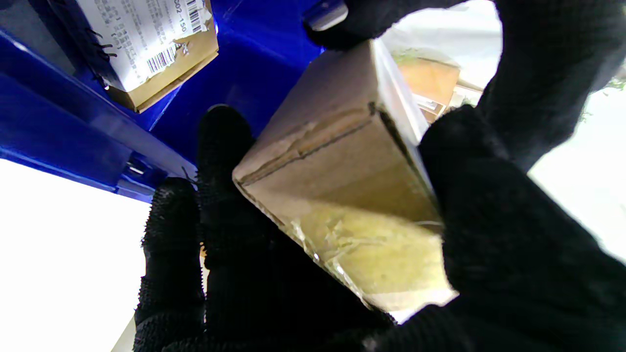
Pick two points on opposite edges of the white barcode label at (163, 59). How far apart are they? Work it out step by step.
Real span: about 2.6 cm
Opposite edges: (149, 69), (175, 52)
Apparent span = sqrt((175 - 149)^2 + (69 - 52)^2) = 31 px
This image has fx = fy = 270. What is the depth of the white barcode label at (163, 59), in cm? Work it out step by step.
Depth = focal length * real span / apparent span = 270 * 2.6 / 31 = 22.6 cm
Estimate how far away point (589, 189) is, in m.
0.631
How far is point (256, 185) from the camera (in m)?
0.080
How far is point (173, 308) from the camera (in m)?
0.107
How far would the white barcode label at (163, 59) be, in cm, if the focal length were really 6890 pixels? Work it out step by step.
Depth = focal length * real span / apparent span = 6890 * 2.6 / 31 = 577.9 cm
